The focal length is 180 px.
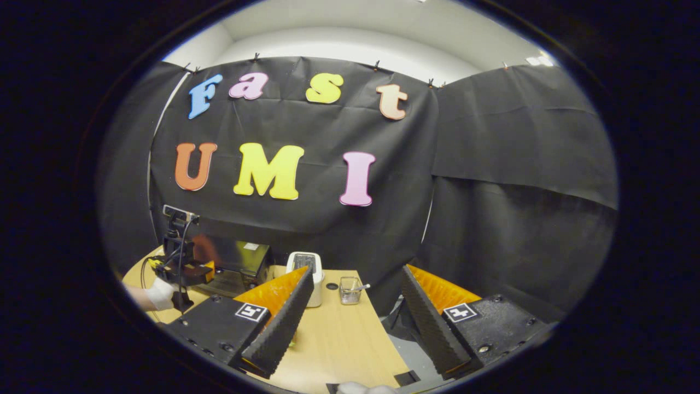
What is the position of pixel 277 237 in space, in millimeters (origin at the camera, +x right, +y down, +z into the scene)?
(-382, 209, 823)

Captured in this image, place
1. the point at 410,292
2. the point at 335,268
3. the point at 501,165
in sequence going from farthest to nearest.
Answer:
the point at 335,268 > the point at 501,165 > the point at 410,292

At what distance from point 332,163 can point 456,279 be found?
91.5 centimetres

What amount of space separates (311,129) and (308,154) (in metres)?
0.153

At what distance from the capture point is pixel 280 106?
2.515ft

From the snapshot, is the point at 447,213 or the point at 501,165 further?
the point at 447,213

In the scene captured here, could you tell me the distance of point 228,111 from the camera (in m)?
0.679

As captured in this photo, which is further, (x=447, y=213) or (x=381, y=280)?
(x=381, y=280)

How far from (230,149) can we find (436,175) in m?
1.158

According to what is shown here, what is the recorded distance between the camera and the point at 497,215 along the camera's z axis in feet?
1.803

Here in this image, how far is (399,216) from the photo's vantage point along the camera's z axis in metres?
0.966

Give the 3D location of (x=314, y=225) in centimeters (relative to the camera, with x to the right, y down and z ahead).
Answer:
(-19.1, 13.7, 85.5)

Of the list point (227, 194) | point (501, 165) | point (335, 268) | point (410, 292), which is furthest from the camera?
point (335, 268)

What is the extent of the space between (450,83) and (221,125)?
146.6 cm

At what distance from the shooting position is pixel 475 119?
0.664 meters

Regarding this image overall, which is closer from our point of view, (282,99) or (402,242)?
(282,99)

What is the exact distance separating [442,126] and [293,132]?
88.4cm

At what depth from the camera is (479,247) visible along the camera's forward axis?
0.606 meters

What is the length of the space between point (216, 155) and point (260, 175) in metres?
0.309

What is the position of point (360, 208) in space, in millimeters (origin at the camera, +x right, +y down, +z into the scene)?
(39, 43, 916)

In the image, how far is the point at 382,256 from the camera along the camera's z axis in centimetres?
97.4

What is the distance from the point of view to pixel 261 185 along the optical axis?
796 mm

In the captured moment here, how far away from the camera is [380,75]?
2.899 feet
